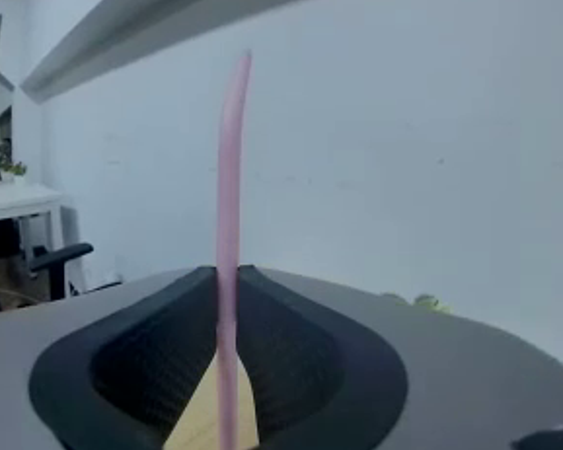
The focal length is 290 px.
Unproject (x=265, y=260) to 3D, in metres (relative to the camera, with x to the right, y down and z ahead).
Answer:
(-0.033, 0.077, 0.673)

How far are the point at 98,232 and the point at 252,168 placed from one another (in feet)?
3.346

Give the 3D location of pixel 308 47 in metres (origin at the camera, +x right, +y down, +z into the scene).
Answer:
(0.059, -0.316, 0.472)

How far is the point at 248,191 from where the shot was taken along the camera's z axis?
0.650 m

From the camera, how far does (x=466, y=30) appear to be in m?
0.333

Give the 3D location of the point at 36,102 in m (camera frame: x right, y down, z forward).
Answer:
(-1.981, -0.845, 1.744)

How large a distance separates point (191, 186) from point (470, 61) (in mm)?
673

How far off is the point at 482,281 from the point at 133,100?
103.2cm

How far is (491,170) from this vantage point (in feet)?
1.267

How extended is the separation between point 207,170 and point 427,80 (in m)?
0.526

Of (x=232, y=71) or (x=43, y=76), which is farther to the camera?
(x=43, y=76)

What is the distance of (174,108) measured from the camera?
0.732m

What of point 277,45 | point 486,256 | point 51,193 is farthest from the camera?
point 51,193

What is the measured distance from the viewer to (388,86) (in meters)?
0.425

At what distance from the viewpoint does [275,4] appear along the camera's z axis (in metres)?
0.475

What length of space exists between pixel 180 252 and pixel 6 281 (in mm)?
1949

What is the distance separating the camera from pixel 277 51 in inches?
20.02

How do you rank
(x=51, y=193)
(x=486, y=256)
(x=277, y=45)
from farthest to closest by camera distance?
(x=51, y=193)
(x=277, y=45)
(x=486, y=256)

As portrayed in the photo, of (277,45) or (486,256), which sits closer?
(486,256)

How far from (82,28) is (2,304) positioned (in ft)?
5.963

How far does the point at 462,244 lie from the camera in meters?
0.442

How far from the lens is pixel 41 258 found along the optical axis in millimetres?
908

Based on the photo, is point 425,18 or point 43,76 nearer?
point 425,18
